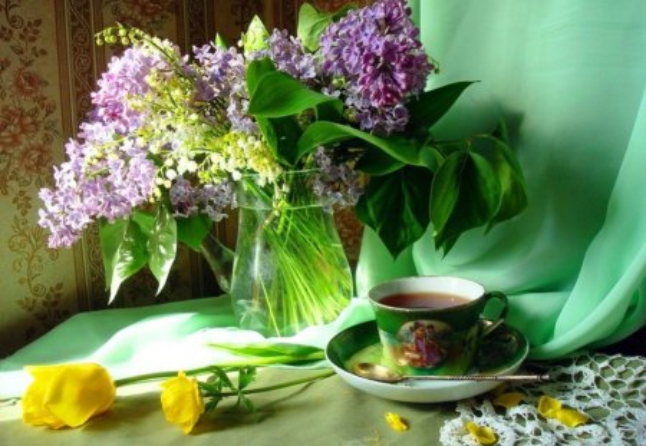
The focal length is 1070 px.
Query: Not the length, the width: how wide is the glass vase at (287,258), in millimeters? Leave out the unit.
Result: 91
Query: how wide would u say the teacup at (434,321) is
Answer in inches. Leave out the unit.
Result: 3.6
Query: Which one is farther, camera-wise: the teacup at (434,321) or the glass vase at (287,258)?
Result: glass vase
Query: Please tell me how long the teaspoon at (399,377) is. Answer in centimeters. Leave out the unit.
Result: 14.3
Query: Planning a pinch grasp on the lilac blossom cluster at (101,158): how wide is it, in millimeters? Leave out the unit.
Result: 72
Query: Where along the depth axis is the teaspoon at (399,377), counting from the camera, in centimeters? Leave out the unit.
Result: 76.9
